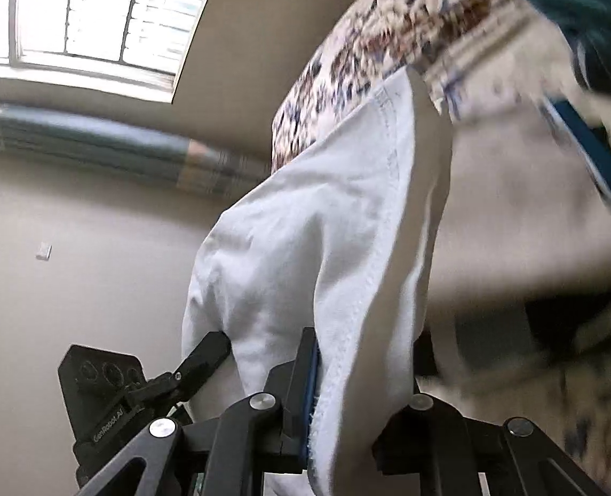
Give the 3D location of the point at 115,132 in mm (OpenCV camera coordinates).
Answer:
(-1041, -618, 1480)

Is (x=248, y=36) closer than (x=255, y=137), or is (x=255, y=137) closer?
(x=248, y=36)

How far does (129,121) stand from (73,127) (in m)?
0.34

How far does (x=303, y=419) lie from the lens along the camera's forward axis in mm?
76

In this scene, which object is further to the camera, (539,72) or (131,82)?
(131,82)

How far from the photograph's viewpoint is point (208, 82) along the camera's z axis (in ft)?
4.31

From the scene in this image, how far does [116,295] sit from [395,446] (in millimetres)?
1934

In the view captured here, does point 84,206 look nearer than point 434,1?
No

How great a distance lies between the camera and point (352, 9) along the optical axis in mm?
784

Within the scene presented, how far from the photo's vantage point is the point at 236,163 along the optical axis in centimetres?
173.6

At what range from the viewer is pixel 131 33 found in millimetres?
1209

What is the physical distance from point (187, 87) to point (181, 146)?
14.48 inches

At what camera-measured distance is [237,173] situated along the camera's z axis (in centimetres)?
172.0

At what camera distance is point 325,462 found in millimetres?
68

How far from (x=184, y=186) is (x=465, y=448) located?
1.89 metres

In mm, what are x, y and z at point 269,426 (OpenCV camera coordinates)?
(-10, 45, 74)

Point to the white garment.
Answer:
(332,232)

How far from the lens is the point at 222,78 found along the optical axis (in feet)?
4.26
